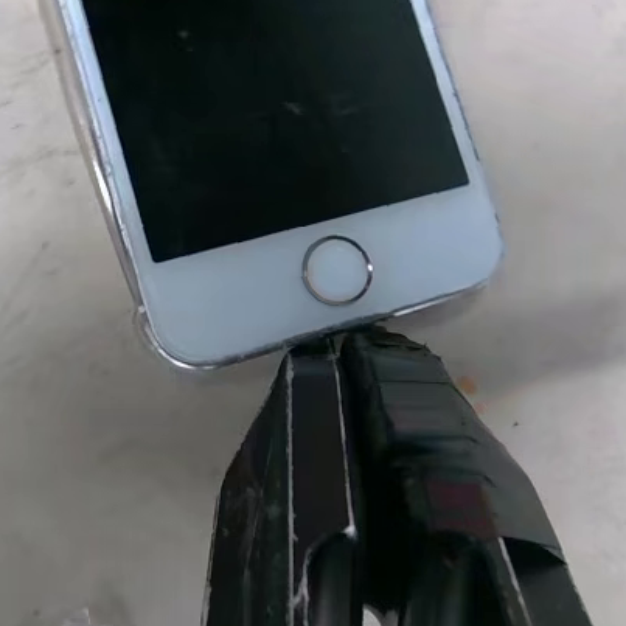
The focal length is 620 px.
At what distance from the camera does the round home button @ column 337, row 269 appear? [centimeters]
9.6 cm

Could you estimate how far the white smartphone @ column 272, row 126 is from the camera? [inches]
3.7 in

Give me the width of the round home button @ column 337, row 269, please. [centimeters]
1.1 cm

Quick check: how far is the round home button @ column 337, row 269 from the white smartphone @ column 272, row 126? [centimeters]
2.4 cm

